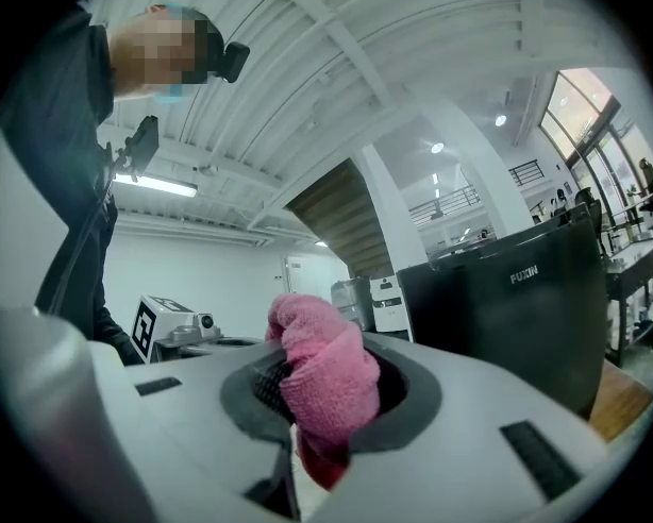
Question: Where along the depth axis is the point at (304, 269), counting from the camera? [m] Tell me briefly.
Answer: I'd say 4.4 meters.

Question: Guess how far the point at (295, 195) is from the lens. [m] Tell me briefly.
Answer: About 2.2 meters from the camera.

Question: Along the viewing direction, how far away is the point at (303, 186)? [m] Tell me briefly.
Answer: Depth: 2.1 meters.

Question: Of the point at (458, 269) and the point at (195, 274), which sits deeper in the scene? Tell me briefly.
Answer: Probably the point at (195, 274).

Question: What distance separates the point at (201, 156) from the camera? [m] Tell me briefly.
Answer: The depth is 1.3 meters.

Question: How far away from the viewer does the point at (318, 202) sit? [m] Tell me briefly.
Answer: Close to 2.6 meters.

